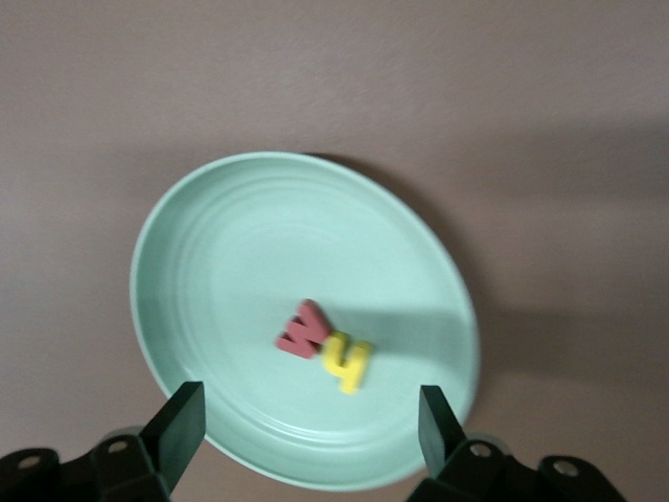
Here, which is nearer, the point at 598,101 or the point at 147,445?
the point at 147,445

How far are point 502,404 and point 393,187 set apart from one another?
0.132 meters

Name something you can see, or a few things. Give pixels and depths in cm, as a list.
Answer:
- green plate (261, 241): 23.2 cm

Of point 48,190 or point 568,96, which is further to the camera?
point 48,190

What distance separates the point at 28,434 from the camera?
14.66 inches

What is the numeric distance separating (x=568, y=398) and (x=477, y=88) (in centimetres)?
16.2

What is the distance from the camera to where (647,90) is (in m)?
0.161

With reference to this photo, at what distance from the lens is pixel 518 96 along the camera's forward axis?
0.575 ft

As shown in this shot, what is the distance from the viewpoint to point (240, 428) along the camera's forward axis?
26.8 cm

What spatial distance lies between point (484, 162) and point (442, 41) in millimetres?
57

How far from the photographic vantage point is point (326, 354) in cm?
23.2

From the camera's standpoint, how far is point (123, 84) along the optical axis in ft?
0.766

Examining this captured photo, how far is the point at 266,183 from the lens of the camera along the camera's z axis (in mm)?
215

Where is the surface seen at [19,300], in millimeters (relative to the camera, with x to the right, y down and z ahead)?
(-254, 36, 320)

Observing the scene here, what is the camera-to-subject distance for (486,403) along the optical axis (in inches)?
8.76

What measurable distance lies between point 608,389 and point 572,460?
0.127 m

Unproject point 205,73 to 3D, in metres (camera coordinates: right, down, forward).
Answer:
(-0.071, -0.098, 0.216)

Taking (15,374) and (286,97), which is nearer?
(286,97)
